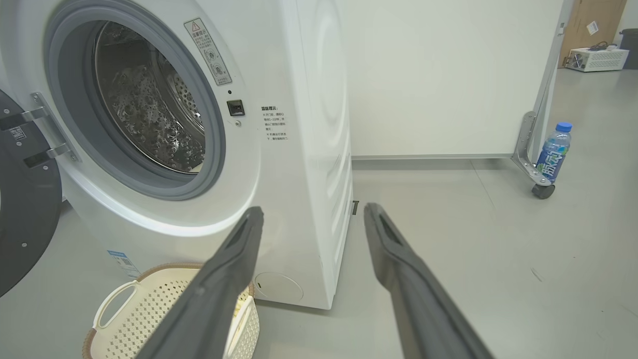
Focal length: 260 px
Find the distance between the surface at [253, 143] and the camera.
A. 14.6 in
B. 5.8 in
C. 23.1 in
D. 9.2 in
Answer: A
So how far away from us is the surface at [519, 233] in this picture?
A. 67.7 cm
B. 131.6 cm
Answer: A
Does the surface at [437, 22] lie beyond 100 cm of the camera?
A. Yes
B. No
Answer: B
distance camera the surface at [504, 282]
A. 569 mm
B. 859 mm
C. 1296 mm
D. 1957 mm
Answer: A
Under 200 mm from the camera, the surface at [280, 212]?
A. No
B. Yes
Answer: A
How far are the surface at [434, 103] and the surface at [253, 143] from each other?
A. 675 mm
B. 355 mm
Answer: A
